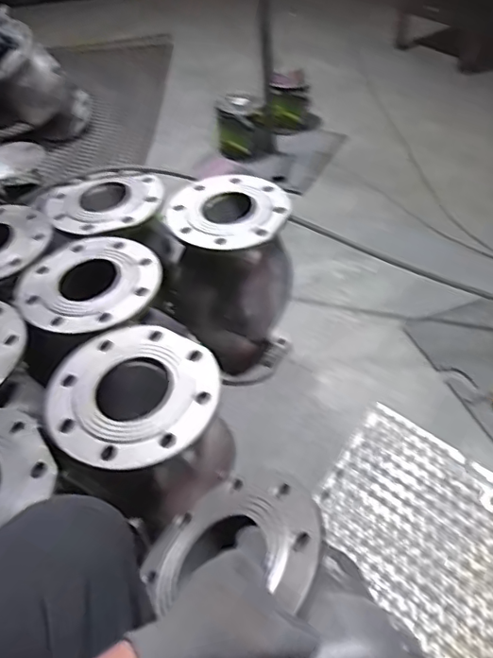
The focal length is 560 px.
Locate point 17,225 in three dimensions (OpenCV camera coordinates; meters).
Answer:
(-0.406, -0.184, 0.967)

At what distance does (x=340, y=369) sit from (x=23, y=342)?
25.35 inches

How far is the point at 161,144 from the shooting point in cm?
183.3

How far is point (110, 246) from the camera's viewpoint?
0.911 meters

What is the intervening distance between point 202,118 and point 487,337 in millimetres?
1273

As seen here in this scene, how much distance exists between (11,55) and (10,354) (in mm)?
1139

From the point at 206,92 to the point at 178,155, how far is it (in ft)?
1.587

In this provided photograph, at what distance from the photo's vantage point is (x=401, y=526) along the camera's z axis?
3.008 feet

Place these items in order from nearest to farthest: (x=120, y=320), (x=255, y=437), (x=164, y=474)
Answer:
(x=164, y=474), (x=120, y=320), (x=255, y=437)

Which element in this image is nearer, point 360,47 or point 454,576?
point 454,576

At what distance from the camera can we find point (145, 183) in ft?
3.339

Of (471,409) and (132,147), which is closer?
(471,409)

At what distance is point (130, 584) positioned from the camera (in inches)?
18.24

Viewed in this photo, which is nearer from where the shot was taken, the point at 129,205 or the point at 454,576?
the point at 454,576

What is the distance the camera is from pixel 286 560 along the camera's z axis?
1.705 ft

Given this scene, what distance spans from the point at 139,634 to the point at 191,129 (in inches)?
67.44

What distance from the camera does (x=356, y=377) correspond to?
1.156m

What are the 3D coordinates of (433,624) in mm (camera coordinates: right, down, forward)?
(264, 414, 845)

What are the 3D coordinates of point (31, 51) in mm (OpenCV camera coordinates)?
(-604, -779, 1488)

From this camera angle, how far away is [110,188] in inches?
39.64

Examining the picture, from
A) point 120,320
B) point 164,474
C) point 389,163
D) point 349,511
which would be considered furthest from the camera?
point 389,163

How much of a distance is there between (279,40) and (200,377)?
1.531 metres

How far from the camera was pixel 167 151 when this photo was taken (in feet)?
5.982
